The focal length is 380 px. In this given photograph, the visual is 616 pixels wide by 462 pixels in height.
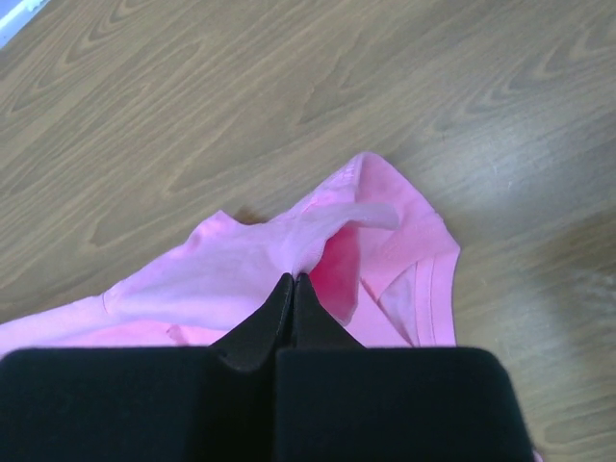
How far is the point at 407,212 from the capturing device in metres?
0.262

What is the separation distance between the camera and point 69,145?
0.373m

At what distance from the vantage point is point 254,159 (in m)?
0.304

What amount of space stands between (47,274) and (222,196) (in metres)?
0.229

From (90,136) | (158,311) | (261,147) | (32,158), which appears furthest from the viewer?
(32,158)

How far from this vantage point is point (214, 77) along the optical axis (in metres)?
0.313

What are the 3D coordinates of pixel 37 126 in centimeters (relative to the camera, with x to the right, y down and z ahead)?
(-28.4, -11.0, 38.7)

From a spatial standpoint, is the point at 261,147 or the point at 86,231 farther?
the point at 86,231

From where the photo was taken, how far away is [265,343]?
0.082m

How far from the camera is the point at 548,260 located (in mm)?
238

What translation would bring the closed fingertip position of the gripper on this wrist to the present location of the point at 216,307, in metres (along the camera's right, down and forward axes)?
(-0.055, 0.029, 0.097)

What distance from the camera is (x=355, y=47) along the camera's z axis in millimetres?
272

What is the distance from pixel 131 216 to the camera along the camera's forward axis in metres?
0.350

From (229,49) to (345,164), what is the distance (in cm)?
13.8

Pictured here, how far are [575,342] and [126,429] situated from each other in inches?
10.98

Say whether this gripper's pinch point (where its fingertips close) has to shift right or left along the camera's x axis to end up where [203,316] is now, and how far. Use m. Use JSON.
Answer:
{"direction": "left", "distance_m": 0.066}

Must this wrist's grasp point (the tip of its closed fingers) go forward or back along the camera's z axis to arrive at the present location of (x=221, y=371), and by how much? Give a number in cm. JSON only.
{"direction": "back", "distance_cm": 10.8}

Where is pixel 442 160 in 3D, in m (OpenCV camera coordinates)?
(0.090, -0.050, 0.257)

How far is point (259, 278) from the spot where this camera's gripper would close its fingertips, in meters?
0.093

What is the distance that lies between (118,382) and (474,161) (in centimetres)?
25.8

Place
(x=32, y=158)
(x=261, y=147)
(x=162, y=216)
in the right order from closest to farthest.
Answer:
(x=261, y=147), (x=162, y=216), (x=32, y=158)

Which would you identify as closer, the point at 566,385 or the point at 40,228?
the point at 566,385

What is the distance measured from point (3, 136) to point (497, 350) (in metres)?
0.517

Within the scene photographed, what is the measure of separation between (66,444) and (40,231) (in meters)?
0.450

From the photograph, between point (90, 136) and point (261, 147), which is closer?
point (261, 147)

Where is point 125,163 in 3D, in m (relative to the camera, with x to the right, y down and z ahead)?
(-0.172, -0.065, 0.349)

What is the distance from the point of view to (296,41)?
0.943ft
